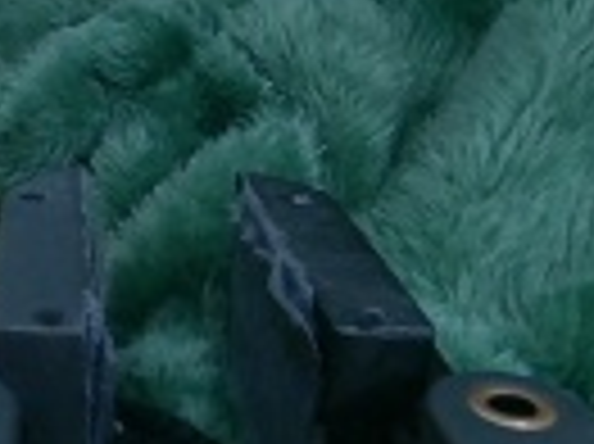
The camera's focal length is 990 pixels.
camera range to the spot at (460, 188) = 108 mm.
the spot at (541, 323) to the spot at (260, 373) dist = 28 mm.
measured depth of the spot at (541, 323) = 101 mm.
